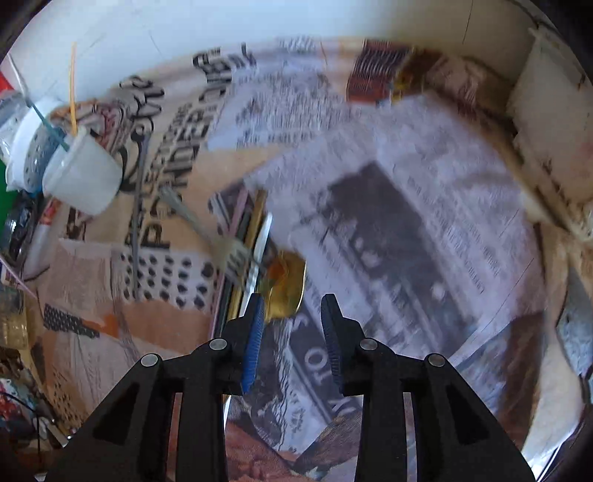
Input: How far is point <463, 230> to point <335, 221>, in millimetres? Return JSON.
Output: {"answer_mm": 115}
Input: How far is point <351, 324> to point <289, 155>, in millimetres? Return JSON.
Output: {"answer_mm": 160}
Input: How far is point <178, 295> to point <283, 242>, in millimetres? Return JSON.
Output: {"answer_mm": 99}
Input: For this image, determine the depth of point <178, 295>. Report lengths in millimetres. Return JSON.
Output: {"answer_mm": 173}
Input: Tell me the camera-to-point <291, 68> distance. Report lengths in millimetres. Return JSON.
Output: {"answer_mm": 246}
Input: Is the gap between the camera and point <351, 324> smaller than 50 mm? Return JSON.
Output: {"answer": false}
